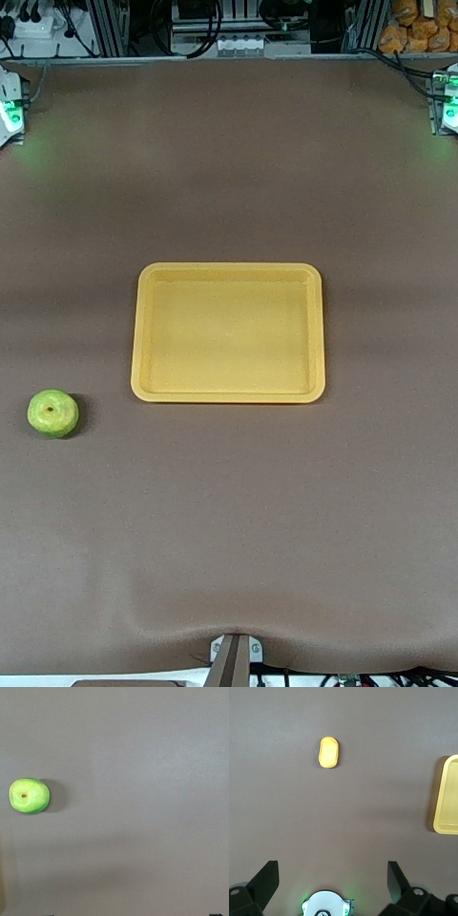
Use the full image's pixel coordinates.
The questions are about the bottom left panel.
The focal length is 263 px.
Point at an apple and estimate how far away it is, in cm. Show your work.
Pixel: (30, 796)
Edges: (29, 778), (29, 813)
Span in the image = 813 - 778 = 35 px
Actual span ~ 7.3 cm
Distance from the camera = focal length * actual span / span in the image = 263 * 7.3 / 35 = 54.9 cm
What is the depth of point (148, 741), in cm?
60.7
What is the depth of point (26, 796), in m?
0.55
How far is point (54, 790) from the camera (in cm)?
61.8
